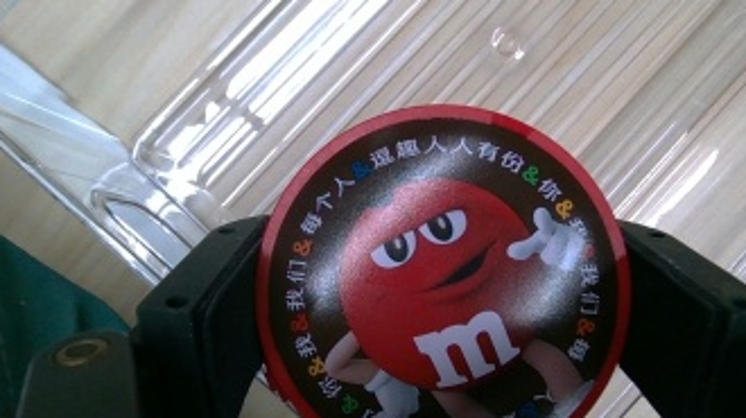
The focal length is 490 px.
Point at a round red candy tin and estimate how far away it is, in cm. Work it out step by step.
Pixel: (444, 283)
Endpoints: (258, 292), (627, 292)
Apparent size = 627 - 258 = 369 px
Actual size ~ 5.6 cm
Distance = focal length * actual size / apparent size = 490 * 5.6 / 369 = 7.4 cm
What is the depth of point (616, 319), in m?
0.073
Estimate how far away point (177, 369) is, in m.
0.066
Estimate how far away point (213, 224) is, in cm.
18.0
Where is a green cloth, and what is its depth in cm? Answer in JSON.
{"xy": [5, 308], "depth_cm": 12.5}
